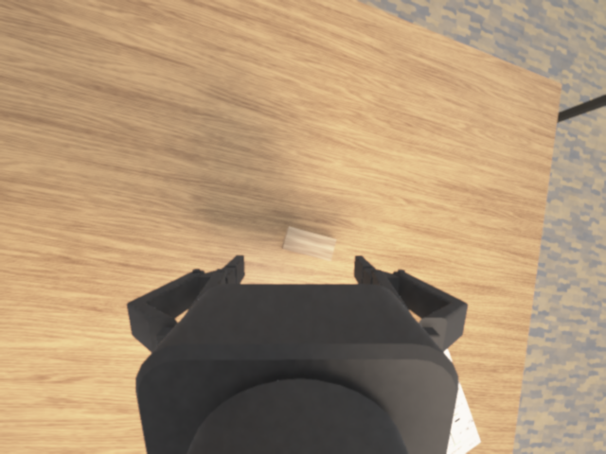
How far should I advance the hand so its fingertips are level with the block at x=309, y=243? 99 millimetres.
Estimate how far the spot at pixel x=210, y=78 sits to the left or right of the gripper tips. Left 108 millimetres.
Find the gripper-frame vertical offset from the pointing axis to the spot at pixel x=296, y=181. Up 67 millimetres.
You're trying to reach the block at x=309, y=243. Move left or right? Right.
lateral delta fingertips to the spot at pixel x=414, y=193 Right 168 millimetres.
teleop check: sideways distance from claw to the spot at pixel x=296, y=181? Left 4 millimetres.
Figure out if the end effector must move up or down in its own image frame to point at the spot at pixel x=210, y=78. Up.
